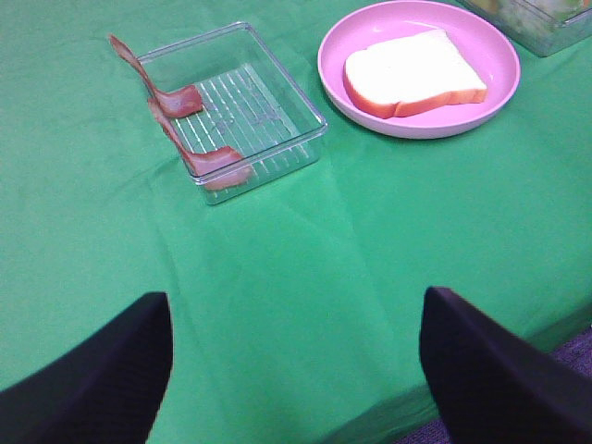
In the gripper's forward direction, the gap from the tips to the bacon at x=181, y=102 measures 41.1 centimeters.
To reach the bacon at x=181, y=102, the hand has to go left.
